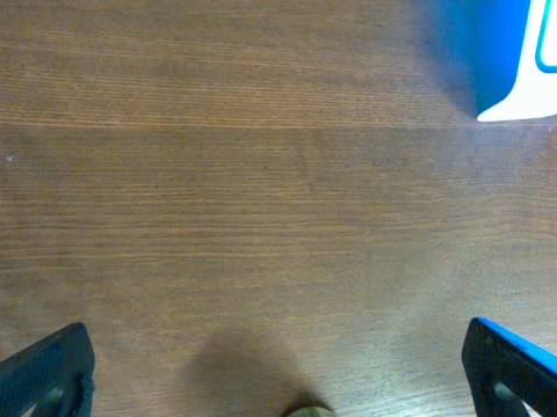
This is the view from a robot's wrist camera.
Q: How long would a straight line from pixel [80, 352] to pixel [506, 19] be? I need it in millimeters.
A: Approx. 355 millimeters
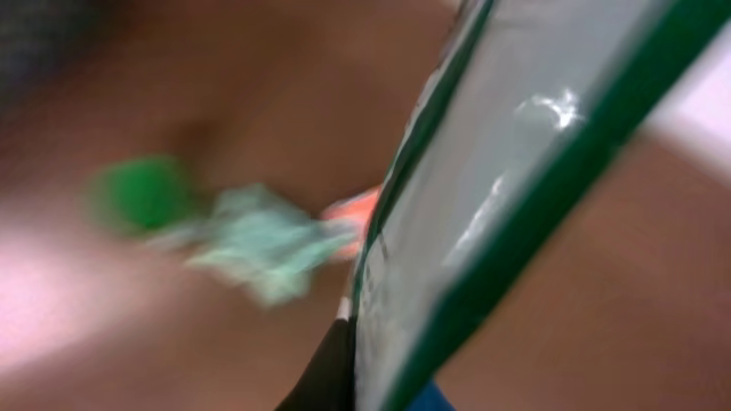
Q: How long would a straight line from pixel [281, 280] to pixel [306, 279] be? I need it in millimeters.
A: Approx. 26 millimeters
